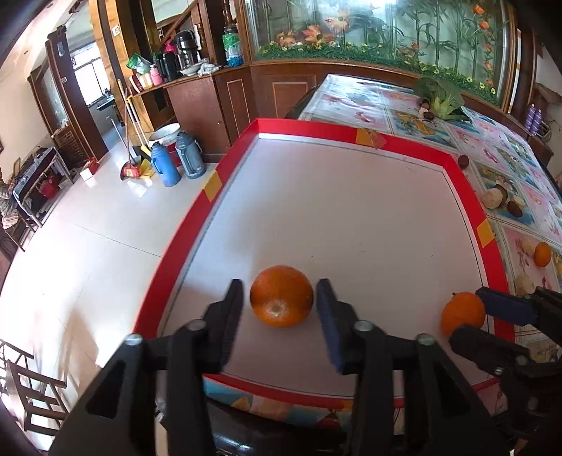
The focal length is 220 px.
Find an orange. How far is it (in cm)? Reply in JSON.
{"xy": [281, 295], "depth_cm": 10.2}
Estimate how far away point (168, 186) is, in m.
1.50
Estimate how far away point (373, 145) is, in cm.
22.3
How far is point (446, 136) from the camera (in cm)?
28.7
